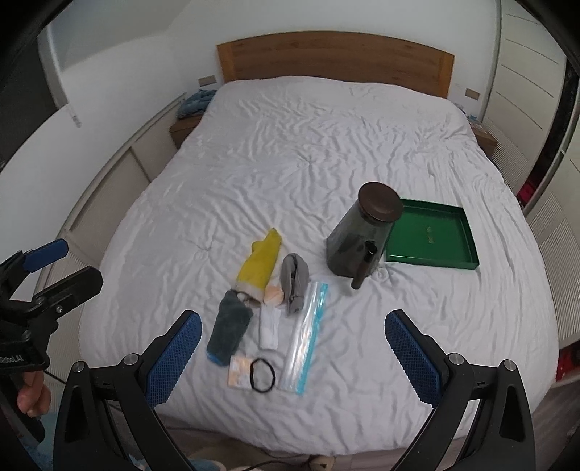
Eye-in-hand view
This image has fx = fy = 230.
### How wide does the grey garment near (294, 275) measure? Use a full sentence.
From the image, the width of the grey garment near (294, 275) is estimated at 6.6 cm.

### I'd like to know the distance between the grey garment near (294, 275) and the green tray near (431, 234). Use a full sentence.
The Euclidean distance from the grey garment near (294, 275) to the green tray near (431, 234) measures 45.6 cm.

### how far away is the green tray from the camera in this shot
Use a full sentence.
The distance between the lens and the green tray is 62.2 cm.

